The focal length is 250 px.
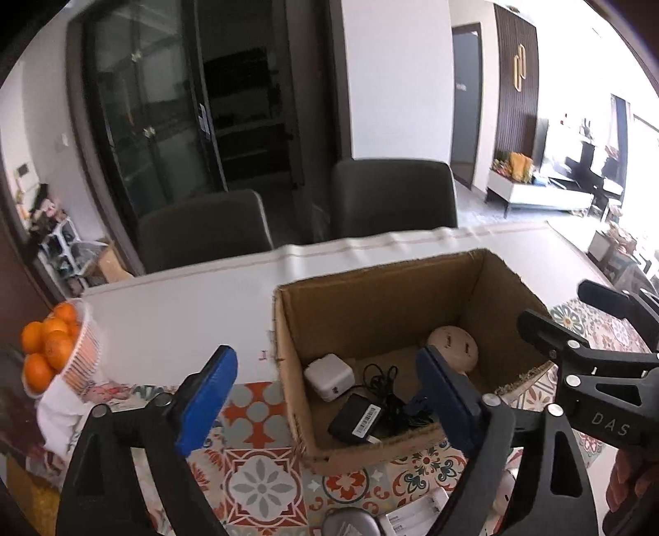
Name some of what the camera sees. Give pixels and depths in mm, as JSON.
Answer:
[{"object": "barcode label", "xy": [367, 421], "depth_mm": 226}, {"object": "worktop", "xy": [173, 313], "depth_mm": 421}]

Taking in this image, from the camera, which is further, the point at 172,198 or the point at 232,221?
the point at 172,198

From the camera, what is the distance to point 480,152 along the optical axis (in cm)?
219.6

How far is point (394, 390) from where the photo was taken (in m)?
0.283

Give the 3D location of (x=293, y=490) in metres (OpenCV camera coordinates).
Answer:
(-0.037, 0.231, 0.207)

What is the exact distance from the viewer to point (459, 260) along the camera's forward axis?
9.59 inches

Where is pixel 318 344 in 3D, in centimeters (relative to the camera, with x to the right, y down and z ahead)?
(-0.9, 7.3, 28.6)

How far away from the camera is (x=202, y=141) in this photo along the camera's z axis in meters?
1.101

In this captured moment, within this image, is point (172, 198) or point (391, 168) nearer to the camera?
point (391, 168)

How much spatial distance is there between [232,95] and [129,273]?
8.163 ft

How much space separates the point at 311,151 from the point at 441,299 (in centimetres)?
137.1

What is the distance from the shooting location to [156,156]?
109.8 cm

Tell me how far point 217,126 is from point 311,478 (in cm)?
354.2

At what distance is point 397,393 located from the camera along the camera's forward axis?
11.01 inches

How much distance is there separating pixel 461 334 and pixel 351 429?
179mm

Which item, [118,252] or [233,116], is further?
[233,116]

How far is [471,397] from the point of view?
0.230ft

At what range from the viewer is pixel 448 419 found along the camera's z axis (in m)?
0.074
